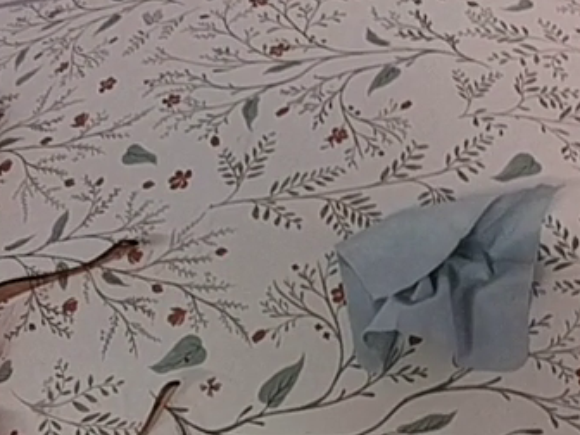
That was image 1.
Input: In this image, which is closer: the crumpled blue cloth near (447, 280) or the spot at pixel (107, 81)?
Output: The crumpled blue cloth near (447, 280).
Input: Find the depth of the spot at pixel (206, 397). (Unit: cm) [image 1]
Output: 30.1 cm.
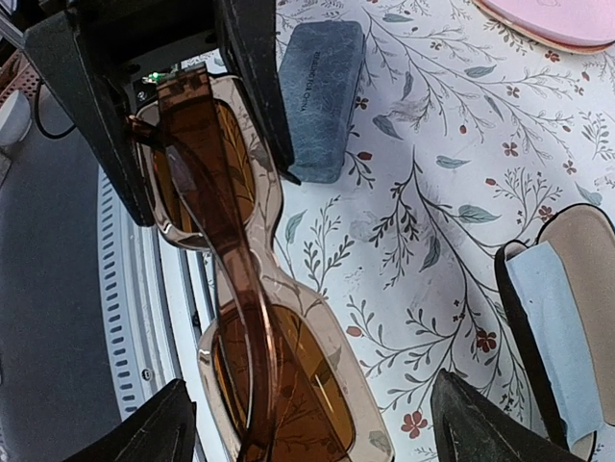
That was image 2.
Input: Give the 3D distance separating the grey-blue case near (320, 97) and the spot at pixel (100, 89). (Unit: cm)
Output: 18.4 cm.
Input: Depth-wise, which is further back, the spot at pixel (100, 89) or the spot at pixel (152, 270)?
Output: The spot at pixel (152, 270).
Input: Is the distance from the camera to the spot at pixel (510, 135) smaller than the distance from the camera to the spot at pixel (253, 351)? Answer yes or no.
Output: No.
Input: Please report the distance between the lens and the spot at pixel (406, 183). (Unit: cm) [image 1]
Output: 34.9 cm.
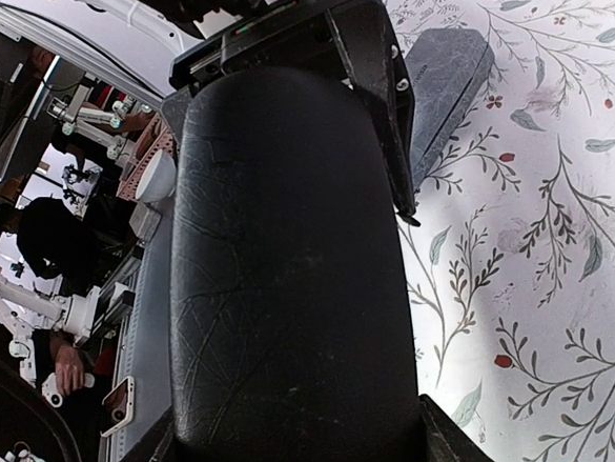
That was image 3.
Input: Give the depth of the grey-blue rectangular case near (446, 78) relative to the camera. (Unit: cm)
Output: 23.9 cm.
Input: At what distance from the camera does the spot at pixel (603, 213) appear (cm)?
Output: 15.4 cm.
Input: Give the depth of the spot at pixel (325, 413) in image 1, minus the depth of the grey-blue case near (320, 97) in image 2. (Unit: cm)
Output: 4.3 cm.
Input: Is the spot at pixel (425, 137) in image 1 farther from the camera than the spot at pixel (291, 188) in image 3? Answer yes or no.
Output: Yes.
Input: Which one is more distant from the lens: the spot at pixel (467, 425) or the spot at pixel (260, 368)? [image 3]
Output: The spot at pixel (467, 425).
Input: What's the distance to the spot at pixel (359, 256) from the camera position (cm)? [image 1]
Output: 32.1 cm.
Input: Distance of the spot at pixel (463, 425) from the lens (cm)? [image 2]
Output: 7.4 cm.
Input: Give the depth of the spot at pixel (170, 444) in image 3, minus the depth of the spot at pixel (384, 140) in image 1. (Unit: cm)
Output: -30.2 cm.
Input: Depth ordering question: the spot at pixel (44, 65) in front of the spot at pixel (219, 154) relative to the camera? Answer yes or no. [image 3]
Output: No.
